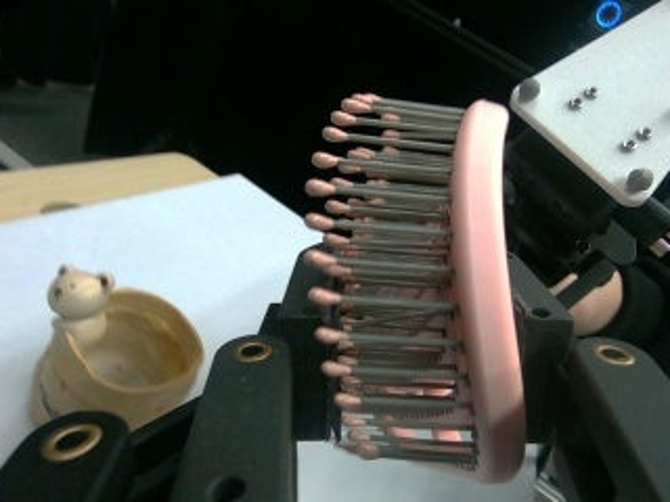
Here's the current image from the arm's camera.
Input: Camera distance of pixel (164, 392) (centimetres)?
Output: About 23.9 centimetres
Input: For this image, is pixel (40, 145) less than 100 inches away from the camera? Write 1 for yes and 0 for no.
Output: 1
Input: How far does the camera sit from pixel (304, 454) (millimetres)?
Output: About 332 millimetres
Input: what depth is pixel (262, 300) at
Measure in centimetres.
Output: About 45.6 centimetres
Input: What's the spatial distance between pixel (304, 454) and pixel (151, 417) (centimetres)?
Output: About 12.7 centimetres
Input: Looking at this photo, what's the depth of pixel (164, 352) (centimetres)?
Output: About 28.5 centimetres
